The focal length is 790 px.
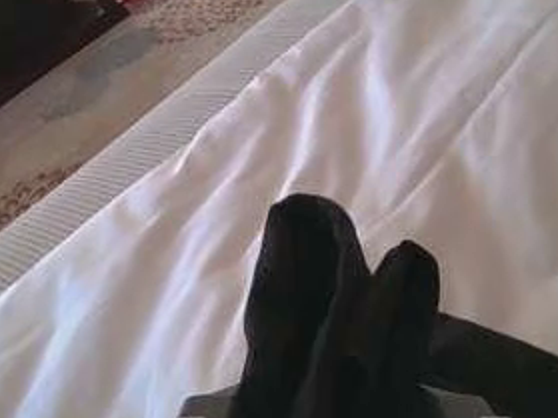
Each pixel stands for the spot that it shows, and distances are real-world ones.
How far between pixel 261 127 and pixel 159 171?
0.091 m

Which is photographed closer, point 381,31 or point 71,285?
point 71,285

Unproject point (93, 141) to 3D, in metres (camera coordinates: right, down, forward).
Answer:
(-0.574, -0.209, 2.443)

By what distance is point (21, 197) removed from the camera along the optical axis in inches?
91.62

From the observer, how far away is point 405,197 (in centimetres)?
47.4

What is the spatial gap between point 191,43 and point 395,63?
2247 millimetres

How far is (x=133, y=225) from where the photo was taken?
57.7 cm

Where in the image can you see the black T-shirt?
(335, 311)

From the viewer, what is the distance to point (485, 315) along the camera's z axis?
37.8 cm

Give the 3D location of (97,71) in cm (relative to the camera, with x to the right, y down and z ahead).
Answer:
(-67.8, -51.4, 295.4)

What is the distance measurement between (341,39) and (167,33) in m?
2.377

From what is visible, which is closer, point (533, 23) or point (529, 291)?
point (529, 291)

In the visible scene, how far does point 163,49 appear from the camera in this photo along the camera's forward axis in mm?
2847

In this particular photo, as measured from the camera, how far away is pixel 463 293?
39.6cm

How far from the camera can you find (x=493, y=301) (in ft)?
1.258

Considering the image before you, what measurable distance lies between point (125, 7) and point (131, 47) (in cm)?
41.0

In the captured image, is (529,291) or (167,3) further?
(167,3)

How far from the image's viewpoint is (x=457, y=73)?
55.9 centimetres
